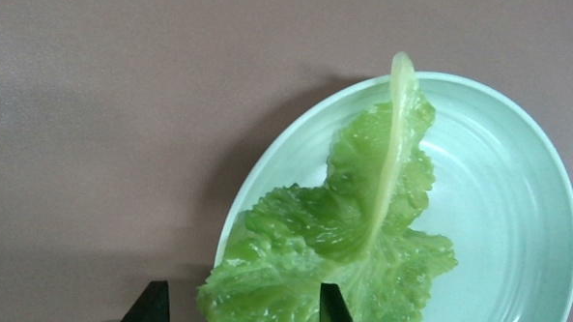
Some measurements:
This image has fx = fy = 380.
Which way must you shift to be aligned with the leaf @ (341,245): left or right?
right
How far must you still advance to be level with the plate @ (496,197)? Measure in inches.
1.9 inches
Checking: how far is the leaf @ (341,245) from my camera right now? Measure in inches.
6.9 inches
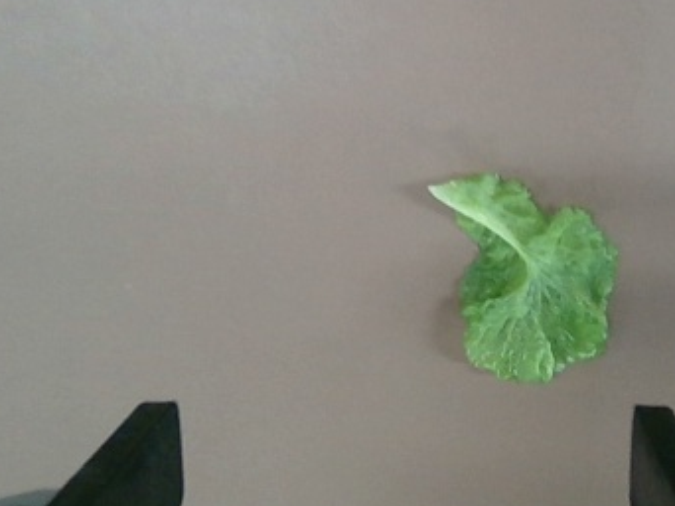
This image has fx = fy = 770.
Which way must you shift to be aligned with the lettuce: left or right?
right
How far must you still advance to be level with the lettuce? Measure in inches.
14.7 inches
